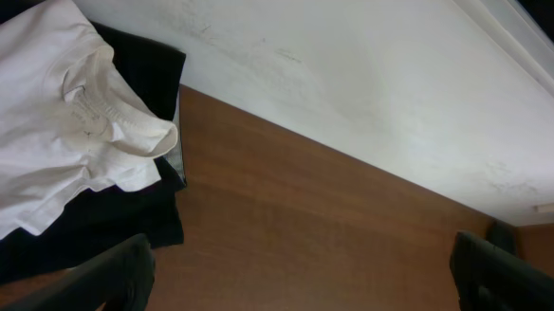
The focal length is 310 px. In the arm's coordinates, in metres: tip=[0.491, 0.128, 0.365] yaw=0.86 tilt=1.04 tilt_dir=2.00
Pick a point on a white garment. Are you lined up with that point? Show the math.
White garment: at (85, 138)
Going straight down, the gripper lands at: (125, 275)
Offset right in the image ≈ -0.078 m
Offset up in the image ≈ 0.131 m
Image right, in the arm's axes = (cos(yaw), sin(yaw)) = (cos(0.86), sin(0.86)) = (0.652, 0.758)
Image up, in the arm's axes = (-sin(yaw), cos(yaw)) = (-0.758, 0.652)
Move = offset right × image right + offset up × image up = -0.078 × (0.652, 0.758) + 0.131 × (-0.758, 0.652) = (-0.150, 0.026) m
New position = tip + move = (0.491, 0.128) + (-0.150, 0.026) = (0.341, 0.154) m
Length of the move = √((-0.150)² + 0.026²) = 0.152 m
Lined up (within 0.02 m)? 0.152 ≥ 0.02, so no
